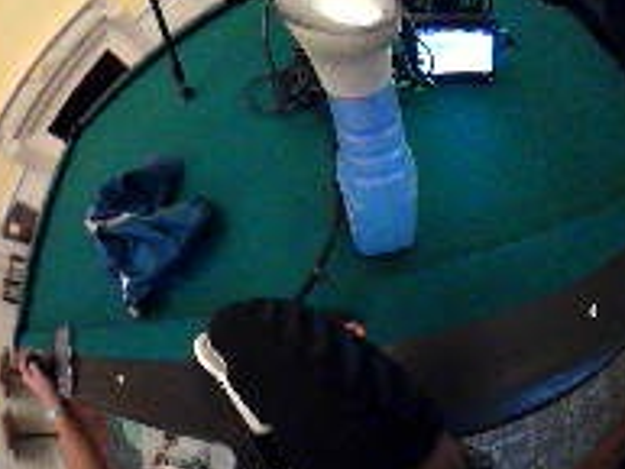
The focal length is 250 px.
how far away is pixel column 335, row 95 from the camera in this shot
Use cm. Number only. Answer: 11.6
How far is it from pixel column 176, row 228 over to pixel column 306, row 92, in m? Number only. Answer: 0.284
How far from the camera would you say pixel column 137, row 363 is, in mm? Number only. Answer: 264
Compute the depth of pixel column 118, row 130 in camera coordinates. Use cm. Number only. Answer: 71.4
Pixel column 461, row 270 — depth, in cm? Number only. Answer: 20.8
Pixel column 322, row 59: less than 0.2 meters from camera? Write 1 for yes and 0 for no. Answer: 1
